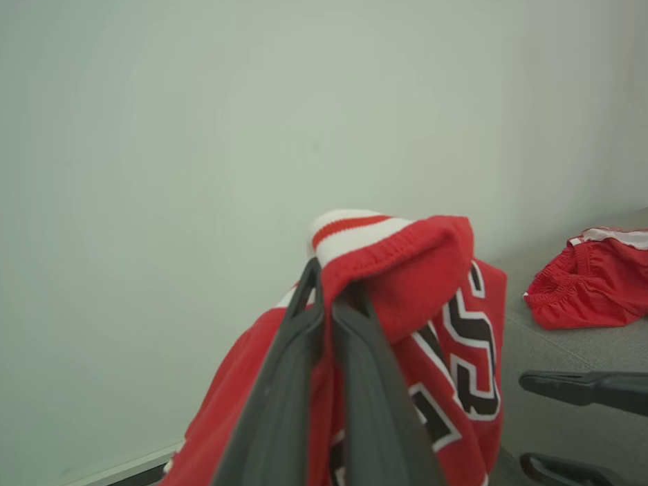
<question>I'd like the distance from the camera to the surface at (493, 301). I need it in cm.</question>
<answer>approx. 14.2 centimetres</answer>
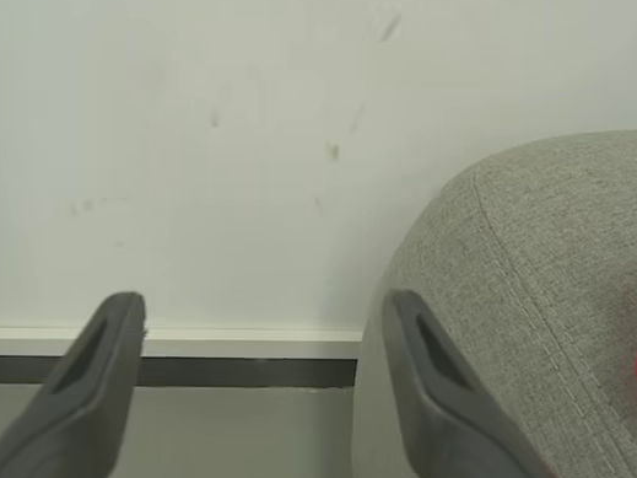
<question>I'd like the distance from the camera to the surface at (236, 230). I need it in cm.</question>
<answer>approx. 48.2 centimetres</answer>
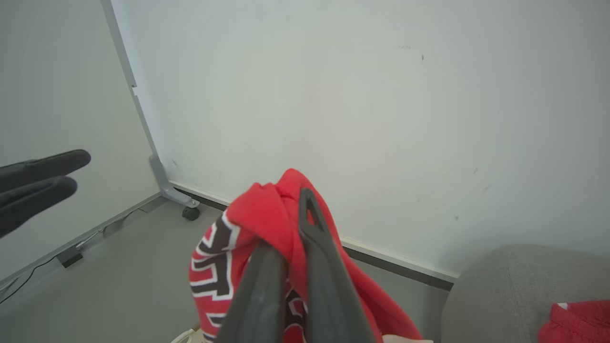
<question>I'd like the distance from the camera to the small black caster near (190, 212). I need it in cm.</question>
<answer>approx. 89.9 centimetres</answer>
